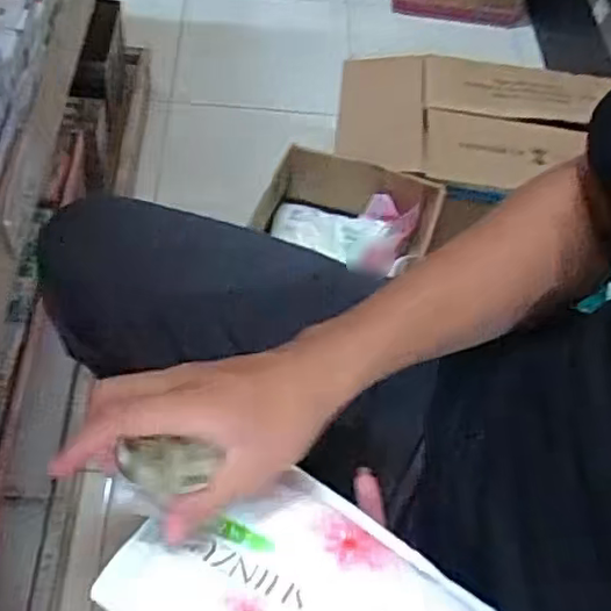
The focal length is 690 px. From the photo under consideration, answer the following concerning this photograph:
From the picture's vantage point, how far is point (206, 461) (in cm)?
37.7

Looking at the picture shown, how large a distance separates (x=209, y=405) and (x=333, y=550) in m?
0.10

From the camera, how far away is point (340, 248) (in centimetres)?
115.7

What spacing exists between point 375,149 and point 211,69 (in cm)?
44.3

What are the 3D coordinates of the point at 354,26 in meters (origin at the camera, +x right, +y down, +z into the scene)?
(0.112, -0.648, 1.569)

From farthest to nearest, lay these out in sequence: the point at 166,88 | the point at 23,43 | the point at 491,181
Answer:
the point at 166,88 → the point at 491,181 → the point at 23,43

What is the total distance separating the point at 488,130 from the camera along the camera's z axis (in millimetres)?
1201

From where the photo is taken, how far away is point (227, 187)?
2.01 meters

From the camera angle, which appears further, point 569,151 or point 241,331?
point 569,151

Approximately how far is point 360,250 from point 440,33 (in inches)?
30.68

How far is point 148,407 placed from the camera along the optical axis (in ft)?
1.19

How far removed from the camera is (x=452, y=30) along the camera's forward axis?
64.77 inches

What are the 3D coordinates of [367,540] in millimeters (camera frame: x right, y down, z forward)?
(31, 126, 392)

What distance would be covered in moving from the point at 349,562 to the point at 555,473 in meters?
0.11

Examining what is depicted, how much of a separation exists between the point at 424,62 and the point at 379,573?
1058 millimetres

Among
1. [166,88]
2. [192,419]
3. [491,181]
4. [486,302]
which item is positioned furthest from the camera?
[166,88]

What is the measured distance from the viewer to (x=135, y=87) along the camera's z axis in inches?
54.43

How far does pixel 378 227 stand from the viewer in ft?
3.81

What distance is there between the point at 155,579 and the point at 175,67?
1.26m

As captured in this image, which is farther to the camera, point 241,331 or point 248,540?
point 241,331

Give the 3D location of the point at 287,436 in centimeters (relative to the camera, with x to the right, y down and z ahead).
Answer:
(-1.2, 7.2, 39.4)

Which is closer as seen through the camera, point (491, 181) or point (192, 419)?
point (192, 419)

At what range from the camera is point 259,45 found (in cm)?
150.5
